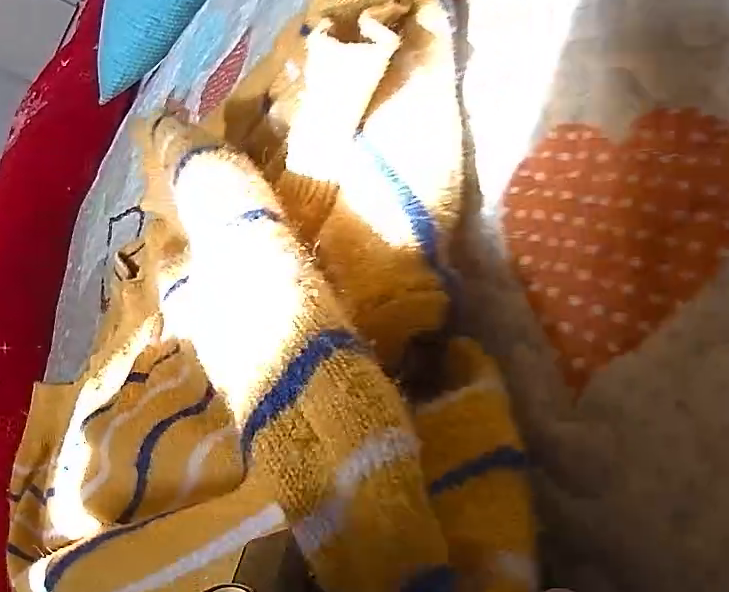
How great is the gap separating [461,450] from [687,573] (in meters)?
0.043

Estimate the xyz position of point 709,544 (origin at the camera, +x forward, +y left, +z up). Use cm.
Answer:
(7.6, -5.1, -3.7)

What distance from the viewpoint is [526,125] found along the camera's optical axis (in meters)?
0.138

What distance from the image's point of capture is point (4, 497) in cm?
59.9

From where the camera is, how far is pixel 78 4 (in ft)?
6.434

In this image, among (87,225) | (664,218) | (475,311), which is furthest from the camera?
(87,225)

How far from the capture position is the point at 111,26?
59.2 centimetres

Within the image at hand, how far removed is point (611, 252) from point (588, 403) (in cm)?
2.9

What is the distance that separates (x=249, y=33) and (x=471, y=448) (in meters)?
0.365

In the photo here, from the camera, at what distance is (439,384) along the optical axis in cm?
11.6

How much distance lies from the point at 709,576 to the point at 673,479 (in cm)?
1.7

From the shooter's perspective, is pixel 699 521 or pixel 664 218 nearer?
pixel 699 521

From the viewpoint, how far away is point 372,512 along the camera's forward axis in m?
0.083

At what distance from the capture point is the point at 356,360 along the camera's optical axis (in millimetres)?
98

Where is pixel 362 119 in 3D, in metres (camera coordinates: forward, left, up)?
(0.156, 0.001, 0.046)

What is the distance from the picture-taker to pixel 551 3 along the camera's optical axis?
0.143m

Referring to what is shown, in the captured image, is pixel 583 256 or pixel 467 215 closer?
pixel 583 256

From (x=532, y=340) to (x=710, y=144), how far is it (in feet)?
0.168

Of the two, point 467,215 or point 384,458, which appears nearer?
point 384,458

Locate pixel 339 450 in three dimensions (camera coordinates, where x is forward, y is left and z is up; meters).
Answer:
(0.089, 0.004, -0.023)

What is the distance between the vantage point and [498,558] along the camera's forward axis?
83 mm

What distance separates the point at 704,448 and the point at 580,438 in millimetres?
24

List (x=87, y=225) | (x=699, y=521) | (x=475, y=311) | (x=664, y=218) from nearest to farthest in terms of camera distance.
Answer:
(x=699, y=521)
(x=664, y=218)
(x=475, y=311)
(x=87, y=225)
